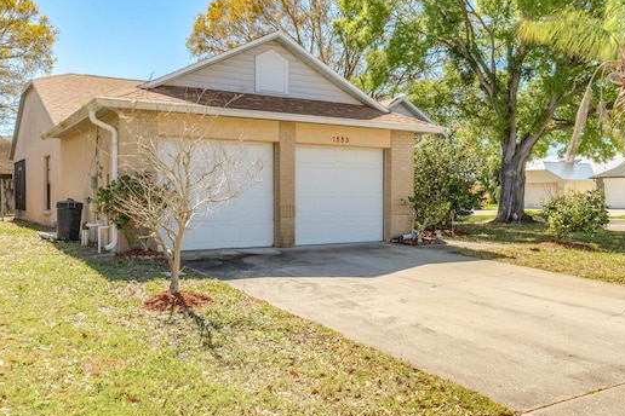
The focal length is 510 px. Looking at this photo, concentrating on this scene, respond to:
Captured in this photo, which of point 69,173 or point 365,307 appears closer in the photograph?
point 365,307

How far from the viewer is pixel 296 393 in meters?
4.09

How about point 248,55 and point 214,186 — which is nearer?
point 214,186

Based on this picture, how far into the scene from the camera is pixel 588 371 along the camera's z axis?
464cm

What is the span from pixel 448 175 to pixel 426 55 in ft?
21.1

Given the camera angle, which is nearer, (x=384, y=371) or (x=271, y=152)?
(x=384, y=371)

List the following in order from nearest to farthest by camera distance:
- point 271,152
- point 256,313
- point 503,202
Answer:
point 256,313 → point 271,152 → point 503,202

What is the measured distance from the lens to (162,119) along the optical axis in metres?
10.7

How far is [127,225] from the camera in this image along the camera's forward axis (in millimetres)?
10458

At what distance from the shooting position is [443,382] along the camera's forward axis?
434cm

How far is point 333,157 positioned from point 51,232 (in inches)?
337

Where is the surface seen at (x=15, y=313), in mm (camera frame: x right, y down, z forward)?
(-3518, 1256, 6111)

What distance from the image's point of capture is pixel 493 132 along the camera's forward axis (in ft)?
70.6

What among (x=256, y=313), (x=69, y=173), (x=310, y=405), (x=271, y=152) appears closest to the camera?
(x=310, y=405)

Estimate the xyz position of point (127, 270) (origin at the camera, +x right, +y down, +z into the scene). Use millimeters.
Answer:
(-3167, 1071, 8836)

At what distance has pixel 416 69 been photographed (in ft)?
68.8

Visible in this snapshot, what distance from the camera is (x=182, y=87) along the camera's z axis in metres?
12.2

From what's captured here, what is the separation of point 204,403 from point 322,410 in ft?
2.92

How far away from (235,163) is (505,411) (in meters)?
5.73

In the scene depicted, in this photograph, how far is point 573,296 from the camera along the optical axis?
25.2 feet

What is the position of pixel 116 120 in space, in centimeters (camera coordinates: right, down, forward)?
(-405, -182, 1072)

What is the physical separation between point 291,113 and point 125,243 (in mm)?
4706

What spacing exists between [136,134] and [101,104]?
33.4 inches
